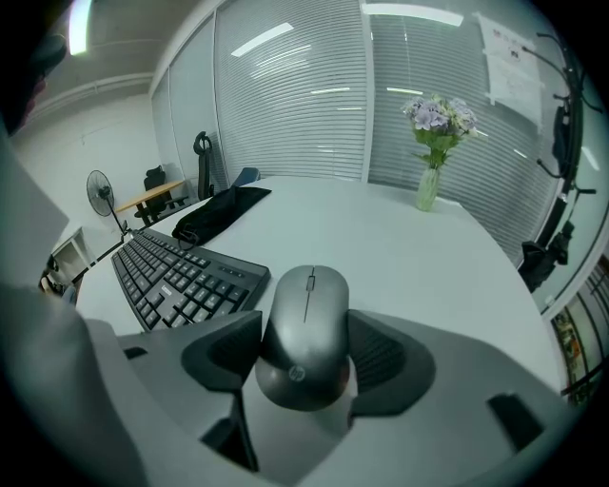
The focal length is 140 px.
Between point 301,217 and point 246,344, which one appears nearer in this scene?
point 246,344

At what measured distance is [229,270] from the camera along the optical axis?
0.537 feet

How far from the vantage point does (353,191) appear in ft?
1.617

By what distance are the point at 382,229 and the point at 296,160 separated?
0.672 meters

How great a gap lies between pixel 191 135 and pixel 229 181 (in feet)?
2.425

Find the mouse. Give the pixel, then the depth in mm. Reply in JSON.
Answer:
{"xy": [307, 313], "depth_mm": 83}

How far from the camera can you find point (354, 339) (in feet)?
0.247

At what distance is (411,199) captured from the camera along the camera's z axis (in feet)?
1.416

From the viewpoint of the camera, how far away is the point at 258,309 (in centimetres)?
14.2

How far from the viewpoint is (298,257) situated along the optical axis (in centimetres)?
21.1

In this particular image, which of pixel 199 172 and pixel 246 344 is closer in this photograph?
pixel 246 344

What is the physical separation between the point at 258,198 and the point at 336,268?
0.362 metres

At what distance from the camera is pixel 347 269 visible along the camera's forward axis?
186 mm

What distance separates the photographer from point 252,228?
0.289 meters

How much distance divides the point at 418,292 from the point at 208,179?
1275 mm

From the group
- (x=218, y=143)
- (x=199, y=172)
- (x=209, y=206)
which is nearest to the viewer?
(x=209, y=206)

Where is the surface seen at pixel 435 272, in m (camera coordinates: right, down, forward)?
(0.194, 0.046, 0.165)

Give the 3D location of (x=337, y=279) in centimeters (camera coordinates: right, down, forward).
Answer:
(2.4, 2.8, 10.1)
